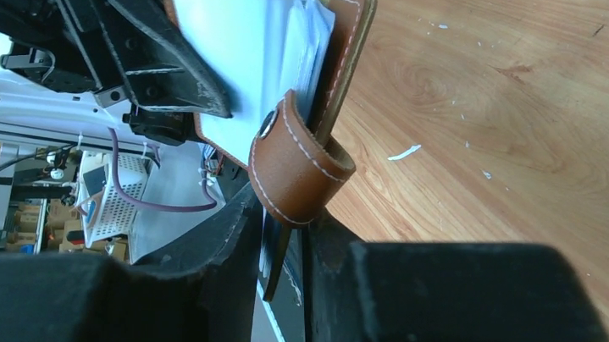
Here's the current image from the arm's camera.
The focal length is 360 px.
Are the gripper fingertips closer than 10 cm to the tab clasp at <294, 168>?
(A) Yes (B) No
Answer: A
